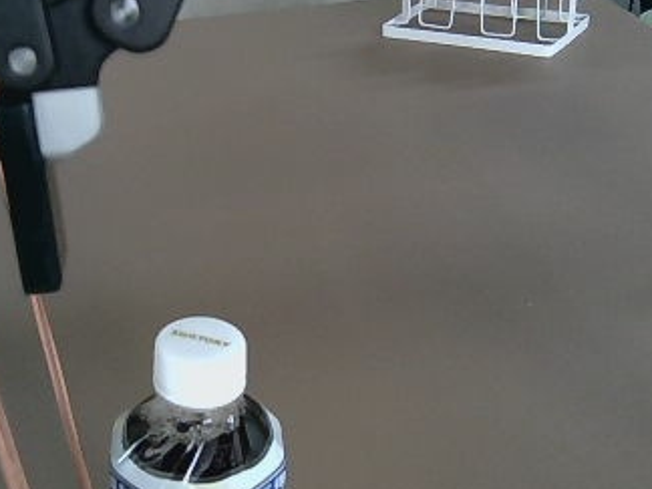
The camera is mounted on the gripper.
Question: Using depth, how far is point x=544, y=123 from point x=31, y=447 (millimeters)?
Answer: 625 mm.

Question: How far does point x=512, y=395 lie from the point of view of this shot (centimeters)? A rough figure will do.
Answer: 61 cm.

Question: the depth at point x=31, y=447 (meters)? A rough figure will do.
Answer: 0.57 m.

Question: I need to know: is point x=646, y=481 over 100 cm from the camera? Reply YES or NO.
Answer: NO.

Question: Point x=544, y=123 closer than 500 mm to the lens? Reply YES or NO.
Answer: NO.

